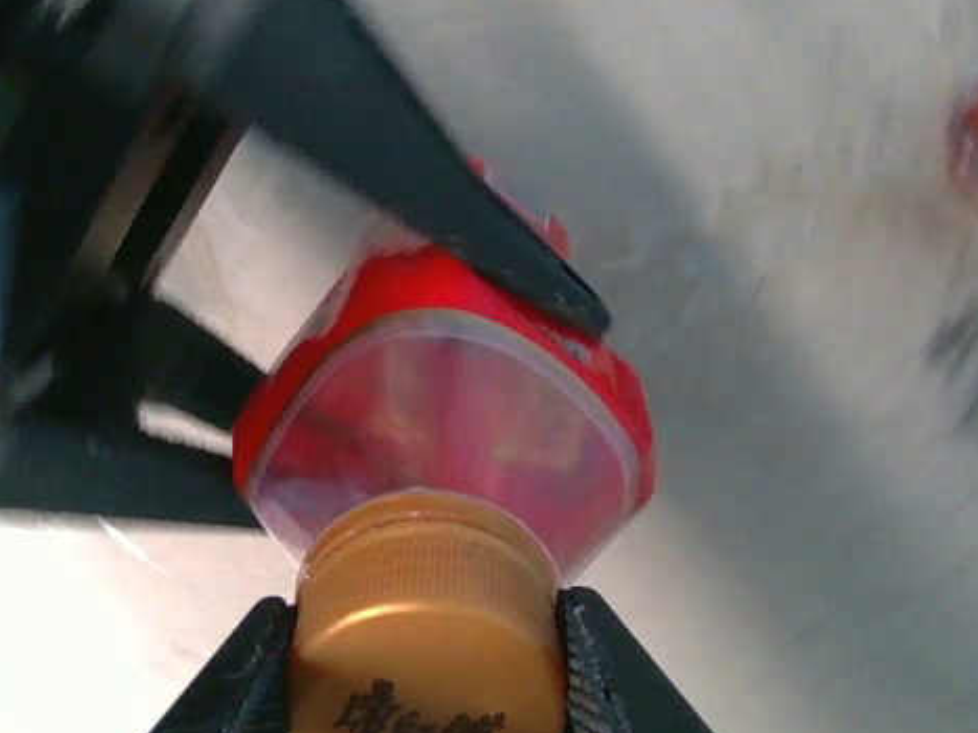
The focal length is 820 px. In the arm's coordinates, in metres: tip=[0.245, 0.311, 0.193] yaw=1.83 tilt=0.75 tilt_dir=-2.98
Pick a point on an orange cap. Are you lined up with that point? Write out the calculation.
Orange cap: at (426, 681)
Spot straight below the gripper: (383, 594)
Offset right in the image ≈ -0.003 m
Offset up in the image ≈ -0.002 m
Image right, in the arm's axes = (cos(yaw), sin(yaw)) = (cos(1.83), sin(1.83)) = (-0.256, 0.967)
Image up, in the arm's axes = (-sin(yaw), cos(yaw)) = (-0.967, -0.256)
Move = offset right × image right + offset up × image up = -0.003 × (-0.256, 0.967) + (-0.002) × (-0.967, -0.256) = (0.003, -0.002) m
Goal = tip + move = (0.245, 0.311) + (0.003, -0.002) = (0.248, 0.309) m
Distance to move = √(0.003² + (-0.002)²) = 0.004 m
Lined up (within 0.02 m)? 0.004 < 0.02, so yes
